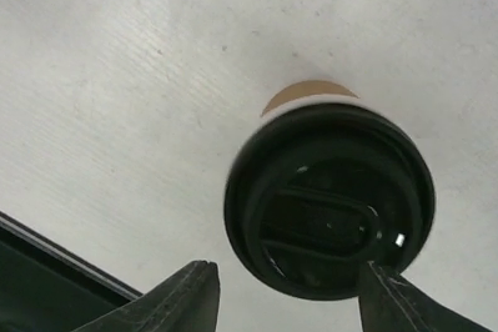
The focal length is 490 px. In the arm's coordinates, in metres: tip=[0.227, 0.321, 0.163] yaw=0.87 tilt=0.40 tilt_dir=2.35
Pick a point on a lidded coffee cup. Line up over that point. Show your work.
Lidded coffee cup: at (330, 204)
Where the gripper would land: (277, 175)
Error right in the picture ~ 0.021 m
Error up in the picture ~ -0.012 m
Picture right, in the arm's axes = (cos(yaw), sin(yaw)) = (cos(0.87), sin(0.87)) = (0.645, 0.764)
Picture up, in the arm's axes = (-sin(yaw), cos(yaw)) = (-0.764, 0.645)
Move = error right * picture right + error up * picture up = 0.021 * (0.645, 0.764) + (-0.012) * (-0.764, 0.645) = (0.023, 0.008) m
New position = tip + move = (0.227, 0.321) + (0.023, 0.008) = (0.250, 0.329) m
Distance to move = sqrt(0.023**2 + 0.008**2) = 0.024 m
Lined up to begin with (within 0.02 m)? 0.024 >= 0.02, so no
